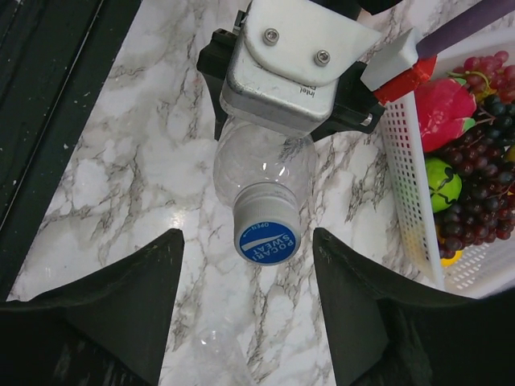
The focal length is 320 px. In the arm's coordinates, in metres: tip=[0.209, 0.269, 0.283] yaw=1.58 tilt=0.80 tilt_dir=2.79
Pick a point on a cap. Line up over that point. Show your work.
Cap: pixel (265, 211)
Spot straight below the gripper: (246, 236)
Offset right in the image: about 0.002 m
Offset up in the image: about 0.016 m
Image right, in the arm's axes = (cos(yaw), sin(yaw)) = (cos(1.58), sin(1.58)) = (-0.009, 1.000)
Image up, in the arm's axes = (-sin(yaw), cos(yaw)) = (-1.000, -0.009)
Move = offset right * image right + offset up * image up = 0.002 * (-0.009, 1.000) + 0.016 * (-1.000, -0.009) = (-0.016, 0.002) m
Goal = tip + move = (0.209, 0.269) + (-0.016, 0.002) = (0.193, 0.271) m
Distance to move = sqrt((-0.016)^2 + 0.002^2) = 0.016 m
Lined up before moving (within 0.02 m)? 0.016 < 0.02, so yes
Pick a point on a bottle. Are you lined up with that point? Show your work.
Bottle: pixel (263, 170)
Spot straight below the gripper: (246, 236)
Offset right in the image: about 0.011 m
Offset up in the image: about 0.031 m
Image right, in the arm's axes = (cos(yaw), sin(yaw)) = (cos(1.58), sin(1.58)) = (-0.009, 1.000)
Image up, in the arm's axes = (-sin(yaw), cos(yaw)) = (-1.000, -0.009)
Move = offset right * image right + offset up * image up = 0.011 * (-0.009, 1.000) + 0.031 * (-1.000, -0.009) = (-0.031, 0.011) m
Goal = tip + move = (0.209, 0.269) + (-0.031, 0.011) = (0.178, 0.280) m
Distance to move = sqrt((-0.031)^2 + 0.011^2) = 0.033 m
Lined up (within 0.02 m)? 0.033 >= 0.02, so no
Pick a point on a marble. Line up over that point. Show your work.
Marble: pixel (137, 181)
Spot straight below the gripper: (246, 236)
Offset right in the image: about -0.053 m
Offset up in the image: about 0.006 m
Image right, in the arm's axes = (cos(yaw), sin(yaw)) = (cos(1.58), sin(1.58)) = (-0.009, 1.000)
Image up, in the arm's axes = (-sin(yaw), cos(yaw)) = (-1.000, -0.009)
Move = offset right * image right + offset up * image up = -0.053 * (-0.009, 1.000) + 0.006 * (-1.000, -0.009) = (-0.006, -0.053) m
Goal = tip + move = (0.209, 0.269) + (-0.006, -0.053) = (0.203, 0.216) m
Distance to move = sqrt((-0.006)^2 + (-0.053)^2) = 0.053 m
Lined up before moving (within 0.02 m)? 0.053 >= 0.02, so no
